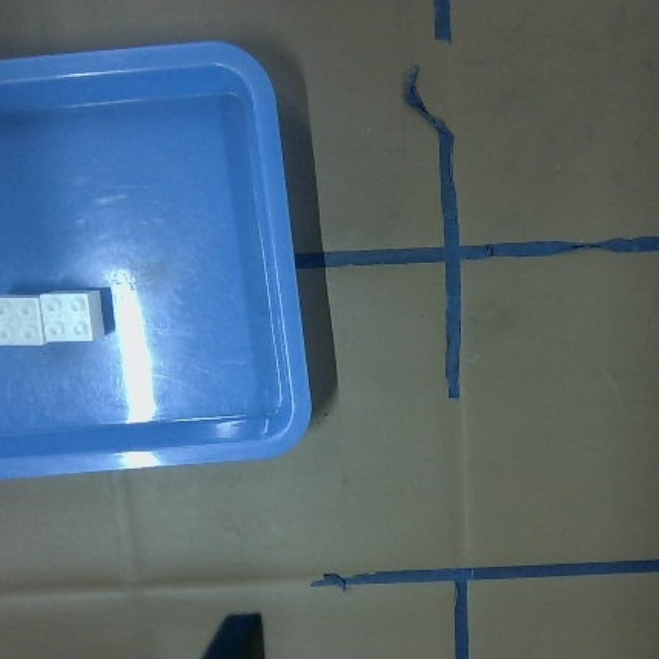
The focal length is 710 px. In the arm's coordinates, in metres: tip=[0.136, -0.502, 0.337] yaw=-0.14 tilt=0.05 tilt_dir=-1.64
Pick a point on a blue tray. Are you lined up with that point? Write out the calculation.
Blue tray: at (115, 172)
Where the gripper would land: (440, 373)
Gap right in the image ≈ -0.209 m
Gap up in the image ≈ 0.139 m
Image right, in the arm's axes = (cos(yaw), sin(yaw)) = (cos(-0.14), sin(-0.14)) = (0.990, -0.140)
Image up, in the arm's axes = (-sin(yaw), cos(yaw)) = (0.140, 0.990)
Move = gap right × image right + gap up × image up = -0.209 × (0.990, -0.140) + 0.139 × (0.140, 0.990) = (-0.187, 0.167) m
New position = tip + move = (0.136, -0.502) + (-0.187, 0.167) = (-0.051, -0.335) m
Distance to move = √((-0.187)² + 0.167²) = 0.251 m
Lined up (within 0.02 m)? 0.251 ≥ 0.02, so no
